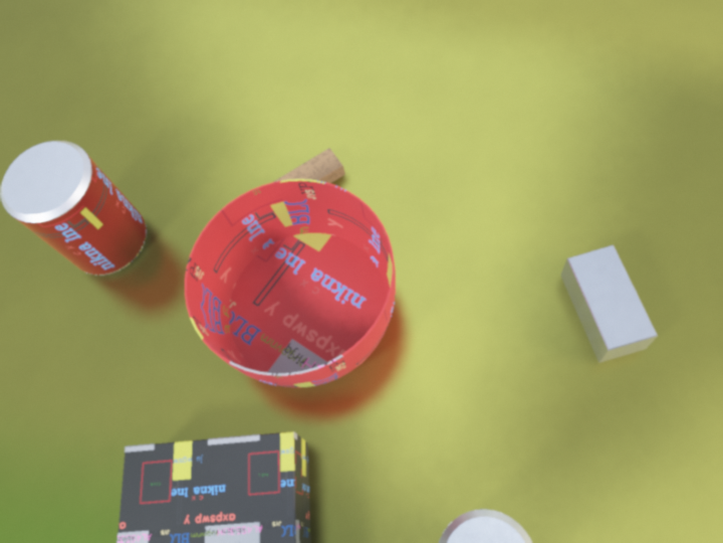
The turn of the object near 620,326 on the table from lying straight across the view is 75 degrees.
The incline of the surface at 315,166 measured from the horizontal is 0 degrees.
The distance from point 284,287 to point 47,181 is 0.202 meters.
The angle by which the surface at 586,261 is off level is 0 degrees.
